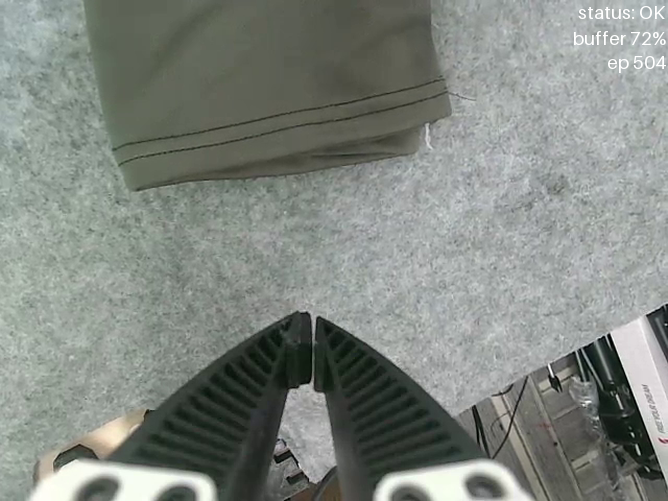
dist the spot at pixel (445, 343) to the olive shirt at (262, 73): 7.1 in
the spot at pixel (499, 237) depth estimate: 10.8 in
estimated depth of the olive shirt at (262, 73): 8.5 in
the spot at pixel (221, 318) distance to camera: 10.2 in
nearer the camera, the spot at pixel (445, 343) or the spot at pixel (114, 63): the spot at pixel (114, 63)
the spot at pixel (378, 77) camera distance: 8.9 in
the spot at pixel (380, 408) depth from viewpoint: 3.8 in
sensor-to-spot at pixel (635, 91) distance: 10.5 in
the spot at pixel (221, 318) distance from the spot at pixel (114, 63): 5.3 in
